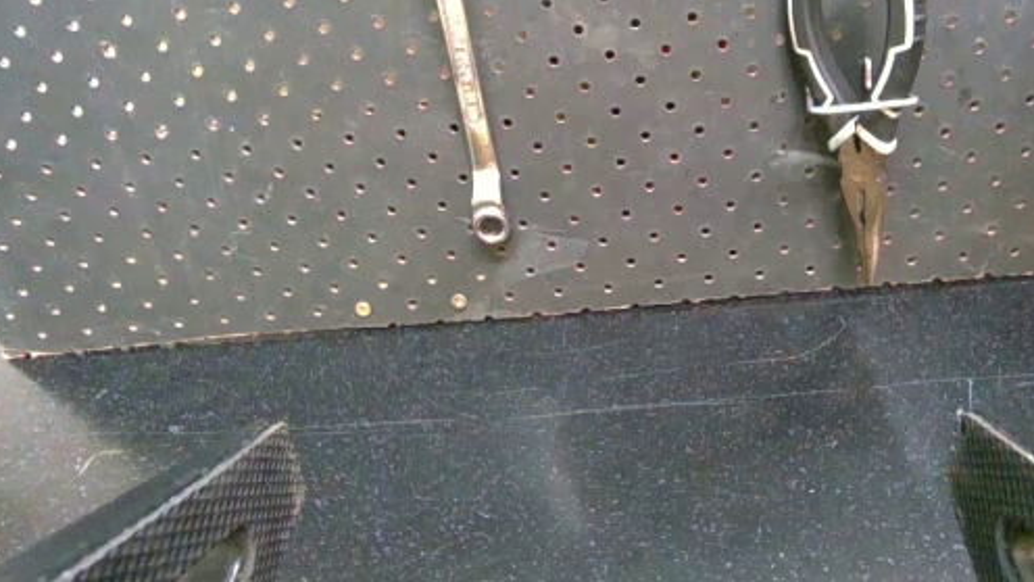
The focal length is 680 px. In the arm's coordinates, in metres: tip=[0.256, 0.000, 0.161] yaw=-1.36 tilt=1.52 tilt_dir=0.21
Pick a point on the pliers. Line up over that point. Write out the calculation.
Pliers: at (855, 113)
Going straight down, the gripper lands: below the image
Gap right in the image ≈ 0.090 m
Gap up in the image ≈ 0.210 m
Image right, in the arm's axes = (cos(yaw), sin(yaw)) = (cos(-1.36), sin(-1.36)) = (0.209, -0.978)
Image up, in the arm's axes = (-sin(yaw), cos(yaw)) = (0.978, 0.209)
Move = gap right · image right + gap up · image up = 0.090 · (0.209, -0.978) + 0.210 · (0.978, 0.209) = (0.224, -0.044) m
Goal = tip + move = (0.256, 0.000) + (0.224, -0.044) = (0.480, -0.044) m
Length of the move = √(0.224² + (-0.044)²) = 0.228 m
Lined up to begin with (within 0.02 m)? 0.228 ≥ 0.02, so no
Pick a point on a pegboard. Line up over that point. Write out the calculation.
Pegboard: at (211, 184)
Going straight down, the gripper lands: below the image
Gap right in the image ≈ -0.220 m
Gap up in the image ≈ 0.220 m
Image right, in the arm's axes = (cos(yaw), sin(yaw)) = (cos(-1.36), sin(-1.36)) = (0.209, -0.978)
Image up, in the arm's axes = (-sin(yaw), cos(yaw)) = (0.978, 0.209)
Move = gap right · image right + gap up · image up = -0.220 · (0.209, -0.978) + 0.220 · (0.978, 0.209) = (0.169, 0.261) m
Goal = tip + move = (0.256, 0.000) + (0.169, 0.261) = (0.425, 0.261) m
Length of the move = √(0.169² + 0.261²) = 0.311 m
Lined up to begin with (within 0.02 m)? 0.311 ≥ 0.02, so no
